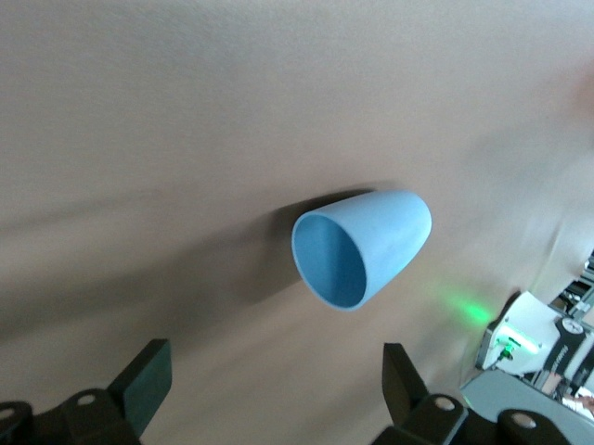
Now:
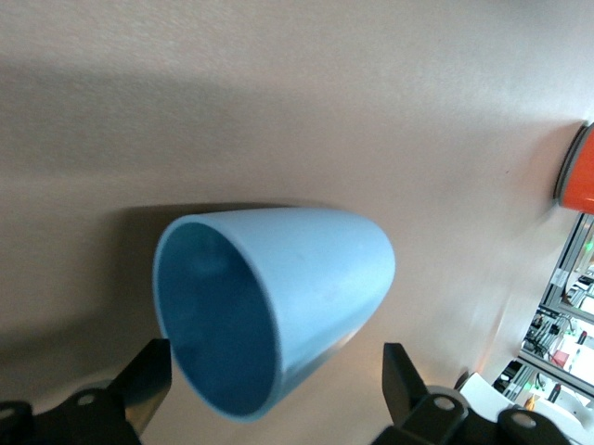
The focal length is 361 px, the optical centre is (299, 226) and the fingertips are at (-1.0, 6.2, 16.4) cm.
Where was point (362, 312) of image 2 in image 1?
[408, 257]
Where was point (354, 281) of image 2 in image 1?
[403, 236]
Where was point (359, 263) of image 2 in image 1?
[406, 225]
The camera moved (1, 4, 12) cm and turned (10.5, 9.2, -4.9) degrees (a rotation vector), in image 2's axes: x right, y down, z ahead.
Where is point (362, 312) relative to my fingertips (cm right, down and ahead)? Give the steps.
In image 1: (408, 257)
Lens distortion: small, but the parallax is too slight for a reliable depth
Depth: about 16.1 cm
Right of the camera = (x - centre x) * depth / focal length = (362 - 299) * 16.1 / 361 = 2.8 cm
Down from the camera = (y - centre y) * depth / focal length = (312 - 226) * 16.1 / 361 = 3.8 cm
From the fingertips = (right, down, depth) - fingertips = (2.8, 3.8, 16.1) - (-1.0, 6.2, 16.4) = (3.8, -2.4, -0.3) cm
Would the fingertips close on that exact spot? no
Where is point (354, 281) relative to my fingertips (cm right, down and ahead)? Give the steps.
In image 1: (403, 236)
Lens distortion: small, but the parallax is too slight for a reliable depth
Depth: about 15.3 cm
Right of the camera = (x - centre x) * depth / focal length = (354 - 299) * 15.3 / 361 = 2.3 cm
Down from the camera = (y - centre y) * depth / focal length = (281 - 226) * 15.3 / 361 = 2.3 cm
From the fingertips = (right, down, depth) - fingertips = (2.3, 2.3, 15.3) - (-1.0, 6.2, 16.4) = (3.3, -3.9, -1.1) cm
Would the fingertips close on that exact spot? no
